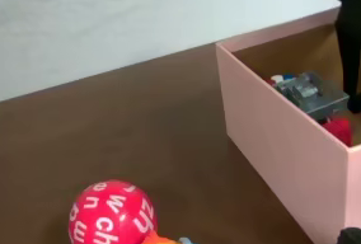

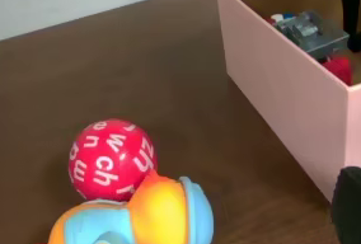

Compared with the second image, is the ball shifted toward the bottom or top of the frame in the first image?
bottom

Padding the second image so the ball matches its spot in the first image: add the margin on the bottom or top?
top

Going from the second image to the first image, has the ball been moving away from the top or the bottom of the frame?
the top

